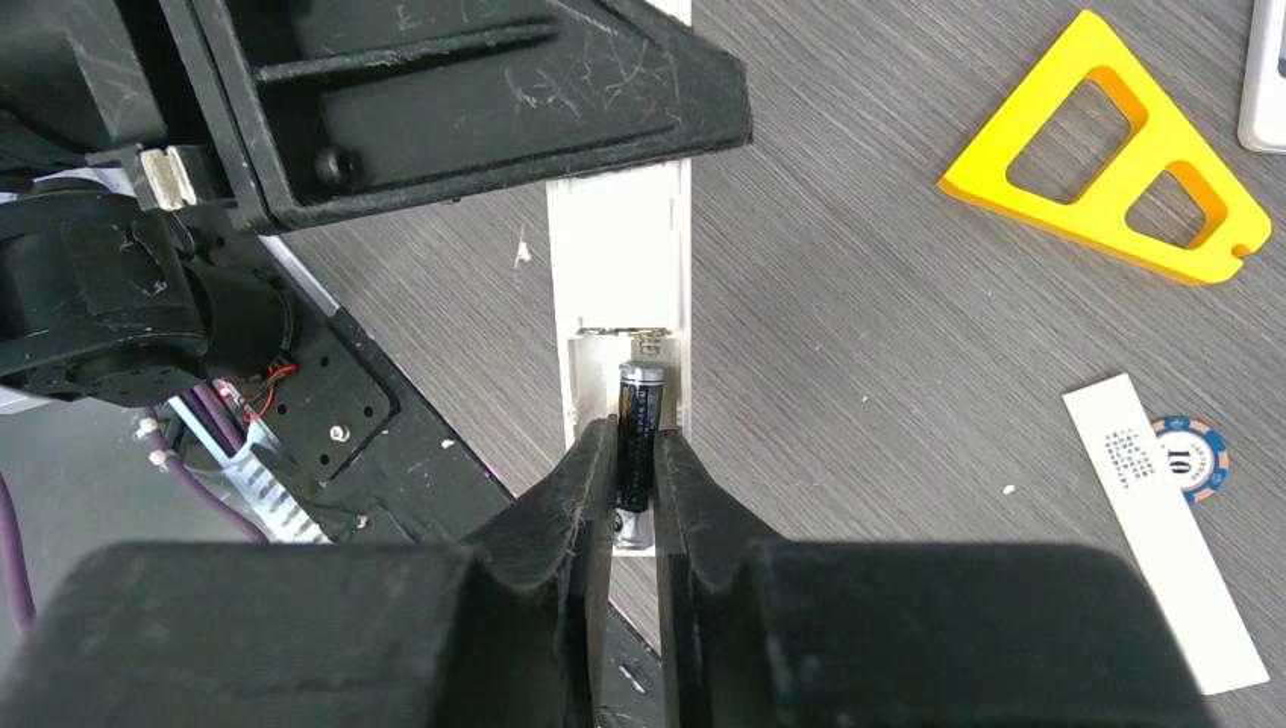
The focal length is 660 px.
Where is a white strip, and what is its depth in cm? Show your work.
Location: (1159, 524)
Endpoints: (1095, 384), (1233, 689)
Span in pixels = √((1233 − 1095)² + (689 − 384)²) = 335 px
Real span ≈ 15.3 cm
Distance from the camera = focal length × real span ÷ span in pixels = 660 × 15.3 ÷ 335 = 30.1 cm
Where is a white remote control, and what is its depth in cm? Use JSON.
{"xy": [619, 258], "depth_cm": 13.6}
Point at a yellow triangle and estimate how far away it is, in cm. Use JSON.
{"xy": [1107, 152], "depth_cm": 30.8}
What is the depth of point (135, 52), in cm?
10.0
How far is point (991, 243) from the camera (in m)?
0.32
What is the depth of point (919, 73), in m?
0.32
